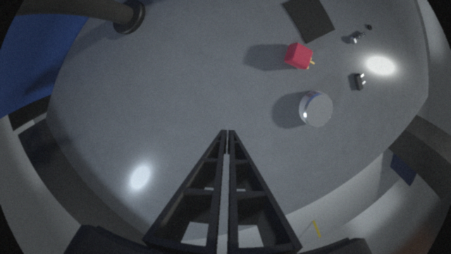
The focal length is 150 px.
Input: I'm aiming for the plug near (x=359, y=81): left or right from here?
Output: right
Input: Across and up/down, how far is the point at (x=252, y=142) from where the TCP is pointing?
Output: right: 2.3 inches and down: 4.2 inches
Input: How far left or right, up or down, and forward or back must the fingertips move to reach the tile near (x=309, y=18)?
Output: right: 7.2 inches, up: 7.9 inches and forward: 7.3 inches
Input: Is the bolt near (x=356, y=37) to the gripper's left or to its right?
Output: right
Input: Which way, and how far, should the hand shift sideways to be centered on the can near (x=316, y=109)?
Output: right: 7.7 inches
Input: If the end effector wanted to touch the charger near (x=299, y=56), how should it shift along each of its own axes?
Output: right: 5.3 inches, up: 3.9 inches and forward: 5.8 inches
Input: From fingertips to the point at (x=306, y=161), what's the distance?
Output: around 13.9 inches
